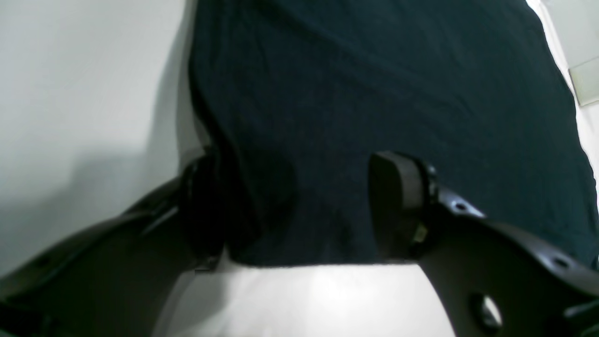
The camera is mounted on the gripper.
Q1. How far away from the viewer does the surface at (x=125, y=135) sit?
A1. 10.3 cm.

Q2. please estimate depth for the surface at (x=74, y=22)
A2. I'd estimate 10.3 cm.

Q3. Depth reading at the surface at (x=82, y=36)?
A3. Depth: 10.4 cm.

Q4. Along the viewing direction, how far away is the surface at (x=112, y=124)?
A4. Around 10.2 cm.

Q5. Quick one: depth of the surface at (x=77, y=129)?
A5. 9.6 cm from the camera.

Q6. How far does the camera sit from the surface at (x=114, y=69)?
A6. Looks like 10.7 cm.

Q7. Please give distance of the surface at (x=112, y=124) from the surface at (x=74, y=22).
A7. Roughly 4.7 cm.

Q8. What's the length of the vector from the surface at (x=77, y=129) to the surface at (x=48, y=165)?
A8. About 1.6 cm apart.

